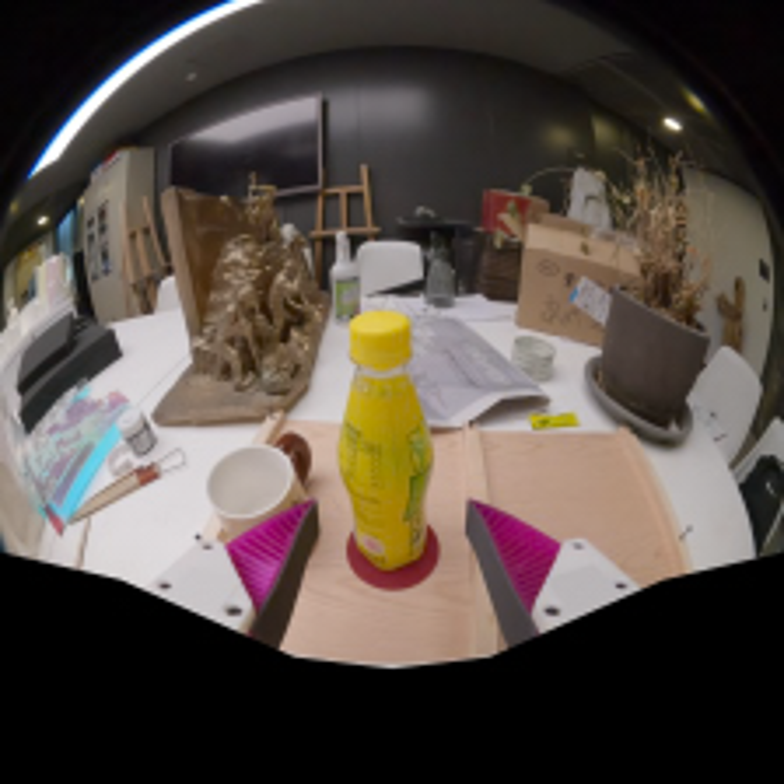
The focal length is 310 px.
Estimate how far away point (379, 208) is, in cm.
200.8
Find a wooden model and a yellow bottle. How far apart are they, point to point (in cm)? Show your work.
Wooden model: pixel (253, 309), depth ≈ 47.0 cm
Yellow bottle: pixel (386, 453), depth ≈ 16.6 cm
Offset in the image plane ≈ 29.0 cm
Depth offset = 47.0 - 16.6 = 30.4 cm
Distance = √(offset in the image plane² + depth offset²) = √(29.0² + 30.4²) = 42.0 cm
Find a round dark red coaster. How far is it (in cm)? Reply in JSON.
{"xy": [421, 568], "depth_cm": 25.1}
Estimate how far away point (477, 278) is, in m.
1.920
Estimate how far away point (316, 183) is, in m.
1.826
